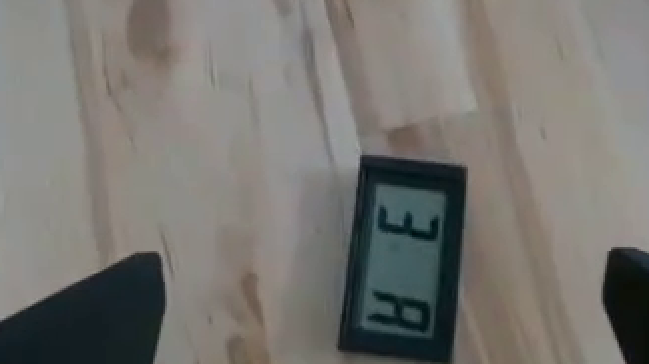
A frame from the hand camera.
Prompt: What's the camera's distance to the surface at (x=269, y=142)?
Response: 8.9 inches

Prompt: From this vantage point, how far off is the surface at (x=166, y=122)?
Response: 9.0 inches

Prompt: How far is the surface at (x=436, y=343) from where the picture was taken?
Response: 7.6 inches

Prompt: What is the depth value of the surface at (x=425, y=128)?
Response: 8.9 inches

